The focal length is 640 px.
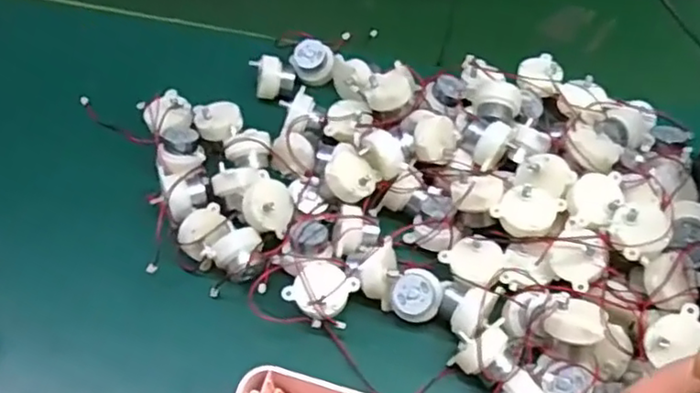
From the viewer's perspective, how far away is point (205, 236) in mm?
401

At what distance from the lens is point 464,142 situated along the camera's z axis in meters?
0.425

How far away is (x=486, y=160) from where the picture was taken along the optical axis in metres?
0.412

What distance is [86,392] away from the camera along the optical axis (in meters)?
0.376

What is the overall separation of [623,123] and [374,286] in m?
0.203

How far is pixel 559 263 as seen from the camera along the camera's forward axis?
37.2 centimetres

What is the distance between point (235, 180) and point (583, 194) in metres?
0.219

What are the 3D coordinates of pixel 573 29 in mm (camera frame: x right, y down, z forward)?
(197, -147, 565)

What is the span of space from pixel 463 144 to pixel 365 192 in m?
0.077

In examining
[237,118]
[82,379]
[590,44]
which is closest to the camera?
[82,379]

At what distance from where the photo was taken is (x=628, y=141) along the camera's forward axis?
0.425 metres

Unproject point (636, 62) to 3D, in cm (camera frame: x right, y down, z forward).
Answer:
(24.7, -11.5, 55.0)

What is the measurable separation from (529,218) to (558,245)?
0.91 inches

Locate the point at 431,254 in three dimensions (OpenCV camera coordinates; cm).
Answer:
(5.2, 3.7, 40.4)

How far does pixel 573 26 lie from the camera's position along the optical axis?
56.9 centimetres

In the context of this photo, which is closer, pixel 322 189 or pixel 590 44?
pixel 322 189

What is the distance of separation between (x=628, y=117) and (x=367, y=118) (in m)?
0.178

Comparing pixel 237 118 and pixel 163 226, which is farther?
pixel 237 118

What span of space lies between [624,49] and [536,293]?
286 millimetres

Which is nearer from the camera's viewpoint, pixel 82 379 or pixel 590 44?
pixel 82 379

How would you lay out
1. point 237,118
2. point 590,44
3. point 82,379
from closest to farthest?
1. point 82,379
2. point 237,118
3. point 590,44

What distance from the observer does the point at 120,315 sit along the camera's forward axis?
408 millimetres

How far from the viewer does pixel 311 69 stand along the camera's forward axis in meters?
0.491
